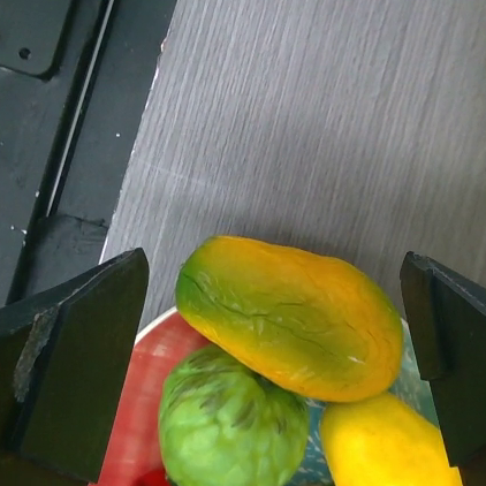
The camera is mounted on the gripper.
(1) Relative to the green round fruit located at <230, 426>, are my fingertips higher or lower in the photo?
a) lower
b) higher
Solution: b) higher
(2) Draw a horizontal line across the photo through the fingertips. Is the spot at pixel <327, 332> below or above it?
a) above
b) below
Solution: b) below
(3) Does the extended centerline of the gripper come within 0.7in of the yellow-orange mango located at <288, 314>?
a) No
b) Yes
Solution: a) No
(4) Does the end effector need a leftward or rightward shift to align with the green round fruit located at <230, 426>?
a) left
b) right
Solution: a) left
